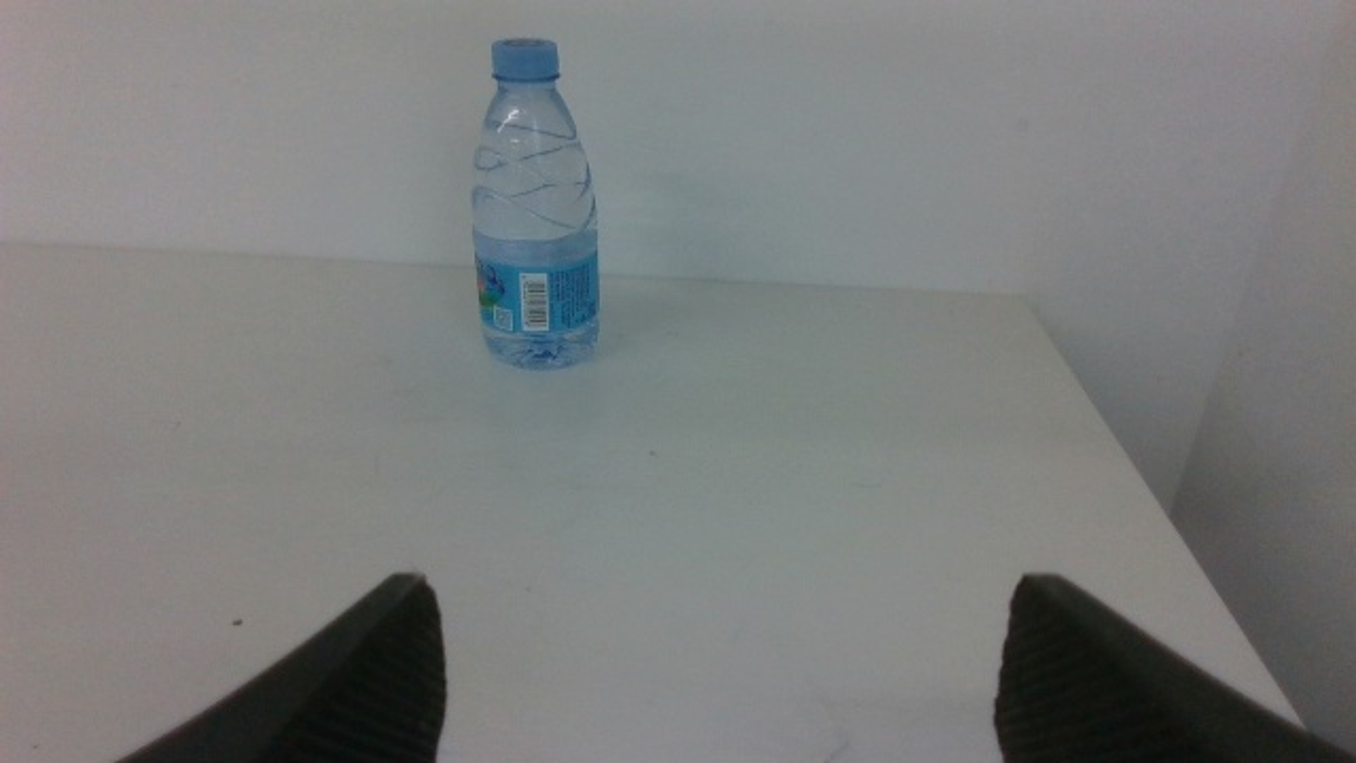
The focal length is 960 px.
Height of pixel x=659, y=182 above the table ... 66mm.
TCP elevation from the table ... 159mm.
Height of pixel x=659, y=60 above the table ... 143mm.
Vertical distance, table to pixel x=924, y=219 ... 50mm.
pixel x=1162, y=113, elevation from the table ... 125mm.
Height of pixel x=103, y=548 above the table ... 0mm.
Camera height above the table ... 242mm.
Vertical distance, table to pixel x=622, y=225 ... 36mm.
